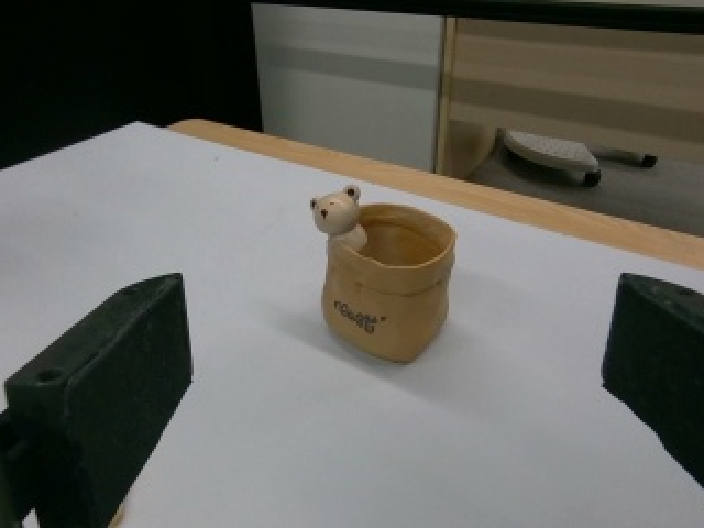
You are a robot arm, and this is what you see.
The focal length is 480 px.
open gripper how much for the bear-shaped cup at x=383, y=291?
0.074 m or so.
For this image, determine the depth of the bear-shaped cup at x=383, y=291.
The bear-shaped cup at x=383, y=291 sits about 0.273 m away.
